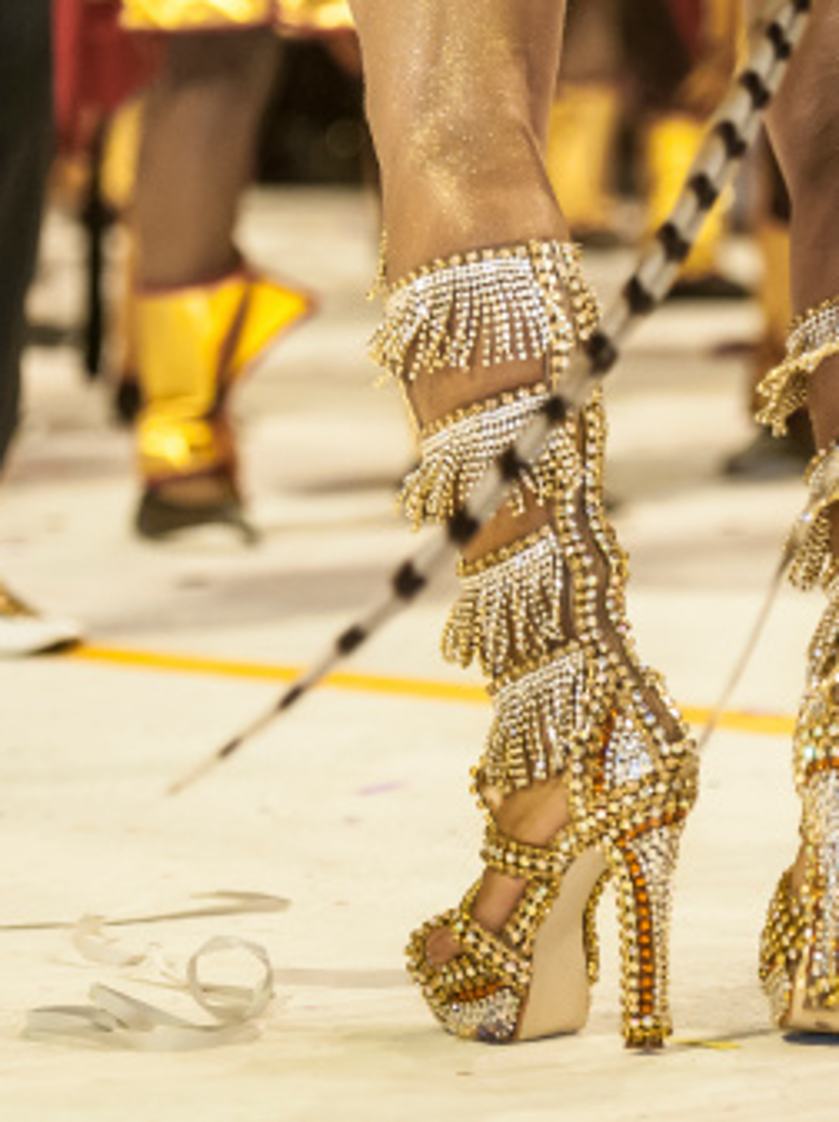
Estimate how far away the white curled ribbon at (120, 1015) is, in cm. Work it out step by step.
Opposite edges: (30, 1039), (266, 950)
Actual size ≈ 15.1 cm
Apparent size = √((266 − 30)² + (1039 − 950)²) = 252 px
Focal length ≈ 10340 px
Distance = focal length × actual size ÷ apparent size = 10340 × 15.1 ÷ 252 = 619.6 cm
